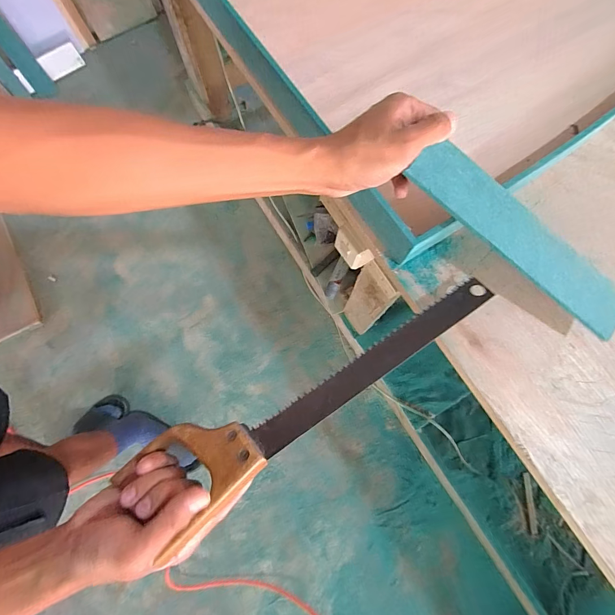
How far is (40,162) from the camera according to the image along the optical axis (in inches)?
9.06

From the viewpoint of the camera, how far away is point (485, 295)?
13.04 inches

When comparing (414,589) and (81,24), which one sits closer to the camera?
(414,589)

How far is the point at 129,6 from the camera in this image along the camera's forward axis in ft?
4.596

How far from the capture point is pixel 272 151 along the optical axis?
27.5cm

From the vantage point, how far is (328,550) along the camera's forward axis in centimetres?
100.6

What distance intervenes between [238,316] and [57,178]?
0.955 m

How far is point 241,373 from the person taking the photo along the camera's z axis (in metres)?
1.143

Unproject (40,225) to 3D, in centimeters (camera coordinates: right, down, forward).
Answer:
(-95.3, -29.5, 122.7)

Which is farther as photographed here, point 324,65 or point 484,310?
point 324,65

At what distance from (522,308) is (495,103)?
0.244 metres

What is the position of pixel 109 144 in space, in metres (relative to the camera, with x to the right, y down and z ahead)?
(-0.138, -0.113, 0.239)

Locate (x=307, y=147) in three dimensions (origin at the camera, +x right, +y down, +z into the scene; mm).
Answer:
(0, -131, 281)

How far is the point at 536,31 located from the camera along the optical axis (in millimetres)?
432

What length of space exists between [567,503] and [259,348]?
937 millimetres

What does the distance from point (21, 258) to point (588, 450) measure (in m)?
1.584

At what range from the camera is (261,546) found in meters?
0.996

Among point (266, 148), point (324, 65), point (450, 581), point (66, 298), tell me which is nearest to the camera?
point (266, 148)

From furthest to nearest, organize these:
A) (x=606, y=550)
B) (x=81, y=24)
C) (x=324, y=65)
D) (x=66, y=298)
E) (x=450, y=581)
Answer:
(x=81, y=24), (x=66, y=298), (x=450, y=581), (x=324, y=65), (x=606, y=550)

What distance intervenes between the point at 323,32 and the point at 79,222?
118.0cm

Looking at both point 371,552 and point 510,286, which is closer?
point 510,286

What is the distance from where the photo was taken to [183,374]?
1.141m

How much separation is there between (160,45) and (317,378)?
4.957 feet
